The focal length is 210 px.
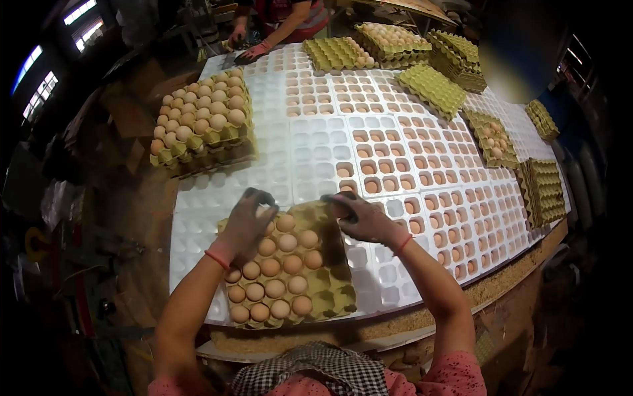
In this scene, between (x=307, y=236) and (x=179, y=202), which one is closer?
(x=307, y=236)

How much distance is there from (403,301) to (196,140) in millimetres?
652

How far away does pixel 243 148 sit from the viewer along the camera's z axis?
52.9 cm

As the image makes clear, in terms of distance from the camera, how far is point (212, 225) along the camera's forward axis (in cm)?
52.1

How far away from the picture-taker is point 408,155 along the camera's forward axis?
1.914 feet

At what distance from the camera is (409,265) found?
12.49 inches

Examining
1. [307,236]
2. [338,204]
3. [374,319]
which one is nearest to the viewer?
[338,204]

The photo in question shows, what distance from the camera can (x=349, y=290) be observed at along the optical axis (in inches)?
16.46

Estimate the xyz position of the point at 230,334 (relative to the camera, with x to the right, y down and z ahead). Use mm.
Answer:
(-290, 472, 541)

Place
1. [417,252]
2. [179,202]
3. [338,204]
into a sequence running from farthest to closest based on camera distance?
[179,202] → [338,204] → [417,252]

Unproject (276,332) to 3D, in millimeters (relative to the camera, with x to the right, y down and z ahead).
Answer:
(-128, 450, 566)

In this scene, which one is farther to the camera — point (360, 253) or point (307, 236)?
point (360, 253)

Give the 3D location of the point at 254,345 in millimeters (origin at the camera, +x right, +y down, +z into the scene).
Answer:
(-196, 482, 514)

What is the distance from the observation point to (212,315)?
0.428 meters

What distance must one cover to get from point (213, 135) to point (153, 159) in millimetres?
199

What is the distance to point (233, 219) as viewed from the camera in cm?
34.7

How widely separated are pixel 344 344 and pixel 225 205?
55.7 centimetres

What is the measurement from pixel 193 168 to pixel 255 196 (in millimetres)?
280

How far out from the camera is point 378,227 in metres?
0.345

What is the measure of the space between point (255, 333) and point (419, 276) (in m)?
0.561

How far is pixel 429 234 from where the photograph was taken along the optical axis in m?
0.496

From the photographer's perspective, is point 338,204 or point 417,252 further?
point 338,204

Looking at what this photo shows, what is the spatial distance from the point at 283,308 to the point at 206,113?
49.8cm
